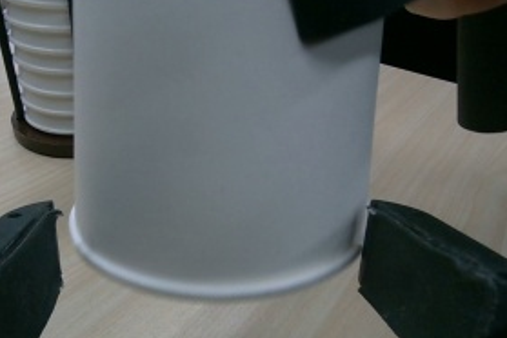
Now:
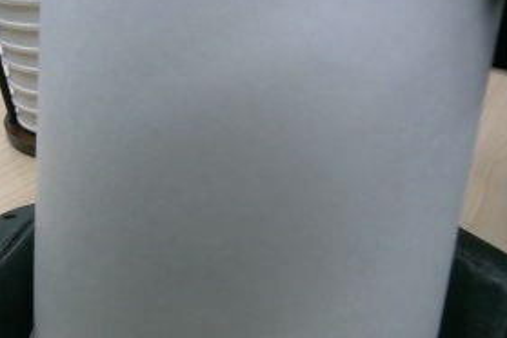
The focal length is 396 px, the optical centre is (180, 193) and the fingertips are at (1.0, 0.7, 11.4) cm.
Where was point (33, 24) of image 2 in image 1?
[47, 27]
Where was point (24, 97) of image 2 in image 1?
[33, 95]
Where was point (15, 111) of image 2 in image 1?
[23, 109]
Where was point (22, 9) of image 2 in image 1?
[37, 12]
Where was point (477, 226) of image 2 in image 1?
[467, 232]
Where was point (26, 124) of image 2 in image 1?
[33, 122]
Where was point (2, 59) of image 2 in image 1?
[14, 58]
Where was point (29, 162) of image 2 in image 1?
[35, 159]
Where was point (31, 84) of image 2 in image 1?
[43, 84]
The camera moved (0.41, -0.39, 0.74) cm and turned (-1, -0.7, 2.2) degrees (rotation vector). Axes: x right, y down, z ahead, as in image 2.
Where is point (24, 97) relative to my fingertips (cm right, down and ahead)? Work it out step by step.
Same point in image 1: (33, 95)
Lens distortion: small
With the camera's turn undone = (33, 95) rotated by (1, 0.7, -2.2) degrees = (34, 94)
Shift in x = 34 - 24 = 10 px
Pixels from centre = 34 - 180 = -146 px
Depth = (focal length · move right - pixels from centre · move ahead) / shift = (396 · 0.41 - (-146) · 0.74) / 10 = (162.36 - (-108.04)) / 10 = 270.4 / 10 = 27.0 cm
Right of the camera = (x - centre x) · depth / focal length = (24 - 180) · 27.0 / 396 = -10.6 cm
Down from the camera = (y - centre y) · depth / focal length = (97 - 193) · 27.0 / 396 = -6.5 cm
From the fingertips = (right, down, depth) - fingertips = (-10.6, -6.5, 27.0) - (1.0, 0.7, 11.4) = (-11.6, -7.2, 15.6) cm
Would closing now pinch that exact spot? no
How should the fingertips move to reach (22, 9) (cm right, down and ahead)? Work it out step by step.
Same point in image 1: (37, 12)
Lens distortion: small
With the camera's turn undone = (37, 12) rotated by (1, 0.7, -2.2) degrees = (34, 10)
Shift in x = 34 - 22 = 12 px
Pixels from centre = 34 - 180 = -146 px
Depth = (focal length · move right - pixels from centre · move ahead) / shift = (396 · 0.41 - (-146) · 0.74) / 12 = (162.36 - (-108.04)) / 12 = 270.4 / 12 = 22.5 cm
Right of the camera = (x - centre x) · depth / focal length = (22 - 180) · 22.5 / 396 = -9.0 cm
Down from the camera = (y - centre y) · depth / focal length = (9 - 193) · 22.5 / 396 = -10.5 cm
From the fingertips = (right, down, depth) - fingertips = (-9.0, -10.5, 22.5) - (1.0, 0.7, 11.4) = (-10.0, -11.2, 11.1) cm
Would closing now pinch that exact spot? no
